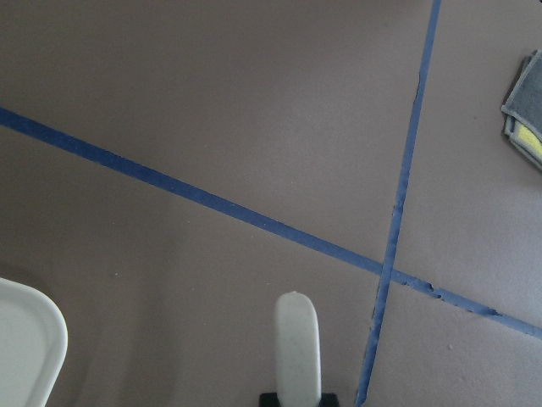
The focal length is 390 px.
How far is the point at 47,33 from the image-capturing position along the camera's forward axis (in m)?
0.25

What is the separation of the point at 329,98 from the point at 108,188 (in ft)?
0.62

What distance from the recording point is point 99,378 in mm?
229

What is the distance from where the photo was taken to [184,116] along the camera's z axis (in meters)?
0.28

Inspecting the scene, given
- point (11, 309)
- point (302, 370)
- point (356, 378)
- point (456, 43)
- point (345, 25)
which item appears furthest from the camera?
point (456, 43)

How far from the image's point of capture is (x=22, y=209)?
0.23 meters

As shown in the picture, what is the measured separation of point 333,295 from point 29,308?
0.20 m

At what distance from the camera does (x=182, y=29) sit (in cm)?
28.9

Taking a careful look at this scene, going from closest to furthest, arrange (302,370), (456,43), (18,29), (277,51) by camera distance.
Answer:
(302,370) → (18,29) → (277,51) → (456,43)

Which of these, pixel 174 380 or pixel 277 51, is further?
pixel 277 51

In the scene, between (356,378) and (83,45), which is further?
(356,378)

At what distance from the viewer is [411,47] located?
0.38 m

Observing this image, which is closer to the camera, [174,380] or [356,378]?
[174,380]

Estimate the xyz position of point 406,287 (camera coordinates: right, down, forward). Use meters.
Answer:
(0.113, 0.068, 0.329)

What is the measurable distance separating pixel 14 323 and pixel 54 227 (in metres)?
0.06

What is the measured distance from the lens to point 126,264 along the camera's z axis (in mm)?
246

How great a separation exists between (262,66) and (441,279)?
237 mm

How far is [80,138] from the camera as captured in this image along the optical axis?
0.814 ft

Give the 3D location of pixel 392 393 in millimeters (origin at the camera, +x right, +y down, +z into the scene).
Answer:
(94, 146, 306)

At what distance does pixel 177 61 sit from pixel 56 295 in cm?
17.5

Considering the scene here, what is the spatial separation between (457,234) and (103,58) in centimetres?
32.6

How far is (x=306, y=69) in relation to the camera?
1.073ft

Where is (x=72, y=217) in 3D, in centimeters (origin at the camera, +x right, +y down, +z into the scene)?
(-12.1, 0.7, 23.9)
